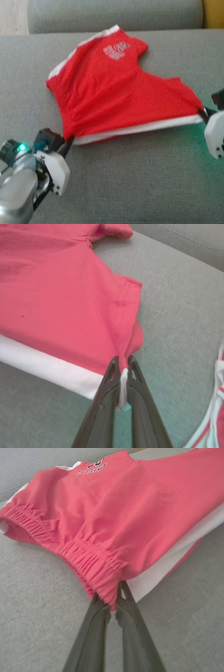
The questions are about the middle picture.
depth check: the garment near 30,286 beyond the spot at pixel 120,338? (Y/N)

Y.

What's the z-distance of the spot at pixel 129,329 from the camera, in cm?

13.6 centimeters.

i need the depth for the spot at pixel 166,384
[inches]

5.6 inches.

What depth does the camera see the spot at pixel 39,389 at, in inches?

5.3 inches.

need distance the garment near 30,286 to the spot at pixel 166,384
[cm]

16.9 centimeters.

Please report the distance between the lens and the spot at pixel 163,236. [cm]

39.8 centimeters.

